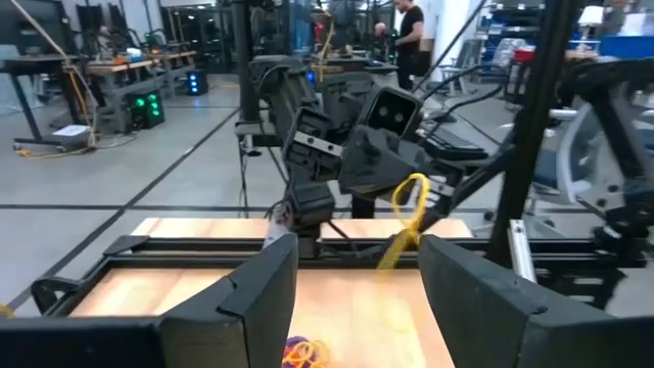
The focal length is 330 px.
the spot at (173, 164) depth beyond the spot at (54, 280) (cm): 279
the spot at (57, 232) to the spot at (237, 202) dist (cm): 120
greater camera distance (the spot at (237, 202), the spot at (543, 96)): spot at (237, 202)
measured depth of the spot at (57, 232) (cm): 223
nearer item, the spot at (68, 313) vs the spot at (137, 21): spot at (68, 313)
